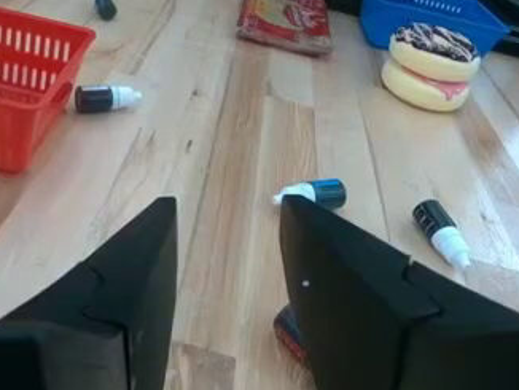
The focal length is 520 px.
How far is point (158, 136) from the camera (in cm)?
37.2
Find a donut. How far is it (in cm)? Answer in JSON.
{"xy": [430, 48], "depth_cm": 47.3}
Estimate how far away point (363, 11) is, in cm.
64.6
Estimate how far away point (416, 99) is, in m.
0.490
